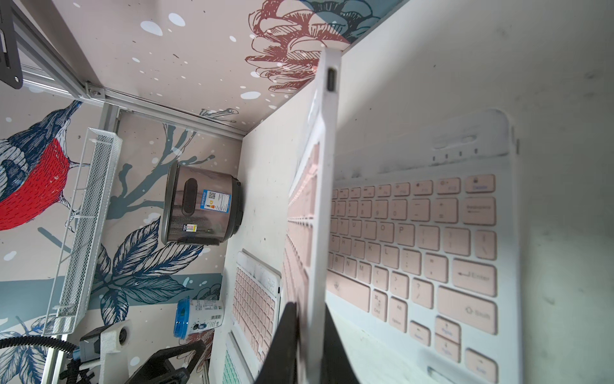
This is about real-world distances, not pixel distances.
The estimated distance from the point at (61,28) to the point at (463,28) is 608 millimeters.
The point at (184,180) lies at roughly 506 millimeters from the camera.
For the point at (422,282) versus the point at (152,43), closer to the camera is the point at (422,282).
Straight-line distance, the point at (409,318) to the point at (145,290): 770 millimeters.
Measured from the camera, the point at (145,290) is 647 millimeters away.
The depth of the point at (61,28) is 379 millimeters.
